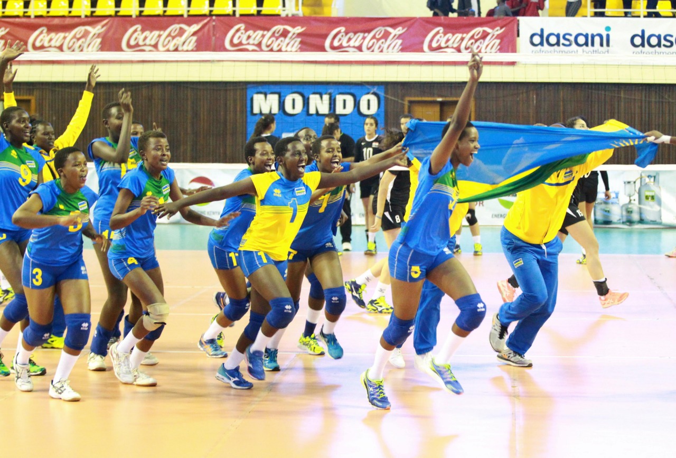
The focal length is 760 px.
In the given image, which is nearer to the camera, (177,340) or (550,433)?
(550,433)

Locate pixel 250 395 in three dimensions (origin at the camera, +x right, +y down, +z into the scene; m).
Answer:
(-0.63, 1.20, 5.43)

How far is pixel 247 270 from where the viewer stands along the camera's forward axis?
5.45m

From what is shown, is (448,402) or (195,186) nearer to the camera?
(448,402)

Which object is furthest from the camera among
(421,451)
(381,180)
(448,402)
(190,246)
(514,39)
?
(514,39)

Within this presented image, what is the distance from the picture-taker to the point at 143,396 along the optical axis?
541cm

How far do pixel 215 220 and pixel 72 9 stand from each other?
14734mm

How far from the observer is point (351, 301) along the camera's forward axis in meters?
9.33

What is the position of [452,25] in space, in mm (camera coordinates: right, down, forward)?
(2665, -4740, 17625)

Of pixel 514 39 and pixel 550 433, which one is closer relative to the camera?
pixel 550 433

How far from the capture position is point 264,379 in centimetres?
584

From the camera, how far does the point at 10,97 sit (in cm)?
715

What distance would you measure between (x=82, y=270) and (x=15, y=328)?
274cm

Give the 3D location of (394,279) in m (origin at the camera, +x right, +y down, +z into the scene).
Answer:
(0.38, 0.34, 5.07)

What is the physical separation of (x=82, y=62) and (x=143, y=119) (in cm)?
206

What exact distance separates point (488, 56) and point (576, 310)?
4.15m

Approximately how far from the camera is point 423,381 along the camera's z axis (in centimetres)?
582

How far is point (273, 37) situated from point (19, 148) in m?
12.2

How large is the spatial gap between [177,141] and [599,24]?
10766 mm

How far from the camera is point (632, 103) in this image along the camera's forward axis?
1838 centimetres

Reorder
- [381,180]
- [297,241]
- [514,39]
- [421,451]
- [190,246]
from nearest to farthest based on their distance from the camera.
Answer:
[421,451], [297,241], [381,180], [190,246], [514,39]

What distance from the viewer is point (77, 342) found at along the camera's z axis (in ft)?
17.0

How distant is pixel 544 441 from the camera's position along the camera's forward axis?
14.5 feet
